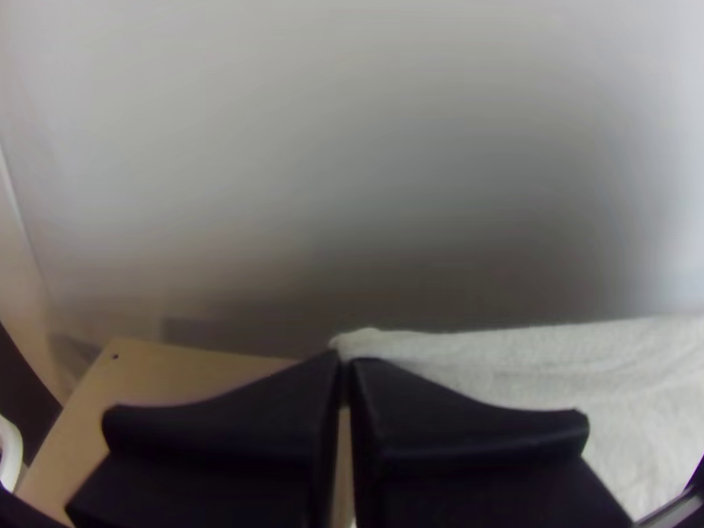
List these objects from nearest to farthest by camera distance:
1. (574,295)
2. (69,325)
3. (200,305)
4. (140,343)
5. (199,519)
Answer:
(199,519) < (140,343) < (574,295) < (200,305) < (69,325)

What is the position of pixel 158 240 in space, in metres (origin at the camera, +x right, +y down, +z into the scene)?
(-0.229, -0.028, 0.366)

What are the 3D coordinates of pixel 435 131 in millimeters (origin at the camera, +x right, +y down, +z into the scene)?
(70, -110, 269)

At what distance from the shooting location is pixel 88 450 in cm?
18.3

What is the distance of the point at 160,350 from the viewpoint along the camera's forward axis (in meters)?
0.281

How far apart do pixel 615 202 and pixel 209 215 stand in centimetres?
41.7

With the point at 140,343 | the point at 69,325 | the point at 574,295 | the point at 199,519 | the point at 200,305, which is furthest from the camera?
the point at 69,325

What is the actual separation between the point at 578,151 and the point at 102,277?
60.8 cm

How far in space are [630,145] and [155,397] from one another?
0.480 metres

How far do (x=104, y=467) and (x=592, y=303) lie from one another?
0.435 m

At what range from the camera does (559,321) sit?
35.0 cm

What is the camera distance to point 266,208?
326 millimetres

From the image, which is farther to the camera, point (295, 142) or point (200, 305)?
point (200, 305)

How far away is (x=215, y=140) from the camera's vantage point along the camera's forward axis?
295mm

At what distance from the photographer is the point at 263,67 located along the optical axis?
0.254m

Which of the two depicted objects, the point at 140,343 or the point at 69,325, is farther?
the point at 69,325

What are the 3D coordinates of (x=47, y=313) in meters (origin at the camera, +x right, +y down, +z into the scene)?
(-0.643, 0.103, 0.523)

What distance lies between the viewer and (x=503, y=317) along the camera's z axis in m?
0.356

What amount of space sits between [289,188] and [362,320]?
0.163 meters

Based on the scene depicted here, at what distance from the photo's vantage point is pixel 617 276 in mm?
312

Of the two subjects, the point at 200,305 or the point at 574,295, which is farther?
the point at 200,305

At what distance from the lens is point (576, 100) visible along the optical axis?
0.759ft
